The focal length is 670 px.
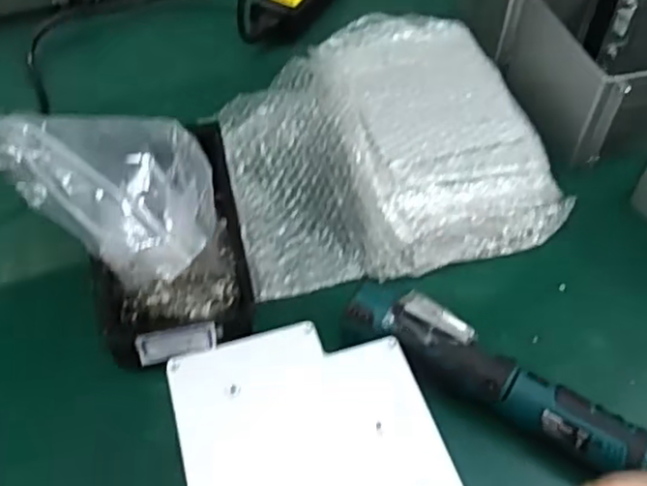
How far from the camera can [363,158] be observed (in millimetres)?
527

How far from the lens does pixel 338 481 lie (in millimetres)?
334

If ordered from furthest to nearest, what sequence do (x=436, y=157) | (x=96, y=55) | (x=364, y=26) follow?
1. (x=96, y=55)
2. (x=364, y=26)
3. (x=436, y=157)

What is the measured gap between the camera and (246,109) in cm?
61.8

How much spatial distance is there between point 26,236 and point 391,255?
0.990ft

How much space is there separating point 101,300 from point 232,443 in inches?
6.21

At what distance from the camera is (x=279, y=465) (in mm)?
340

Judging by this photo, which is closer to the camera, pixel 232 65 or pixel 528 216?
pixel 528 216

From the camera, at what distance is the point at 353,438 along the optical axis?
0.348m

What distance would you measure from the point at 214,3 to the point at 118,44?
0.114m

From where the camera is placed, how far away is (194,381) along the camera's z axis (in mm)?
368

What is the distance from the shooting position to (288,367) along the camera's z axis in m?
0.375

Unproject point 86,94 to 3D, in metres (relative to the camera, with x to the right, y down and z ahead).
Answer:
(-0.252, -0.160, 0.731)

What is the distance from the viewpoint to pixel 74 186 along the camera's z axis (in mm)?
395

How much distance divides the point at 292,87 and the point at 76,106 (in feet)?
0.896

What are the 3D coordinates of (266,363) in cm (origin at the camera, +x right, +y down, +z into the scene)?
(-3.1, 6.7, 37.6)

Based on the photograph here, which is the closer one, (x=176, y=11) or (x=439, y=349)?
(x=439, y=349)

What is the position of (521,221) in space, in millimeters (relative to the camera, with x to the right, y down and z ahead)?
(165, -18, 542)

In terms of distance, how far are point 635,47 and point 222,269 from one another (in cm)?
48.5

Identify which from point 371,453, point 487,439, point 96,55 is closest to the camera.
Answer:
point 371,453

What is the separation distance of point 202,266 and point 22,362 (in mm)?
142

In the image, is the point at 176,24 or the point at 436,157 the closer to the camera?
the point at 436,157

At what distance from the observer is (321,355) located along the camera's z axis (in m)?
0.381
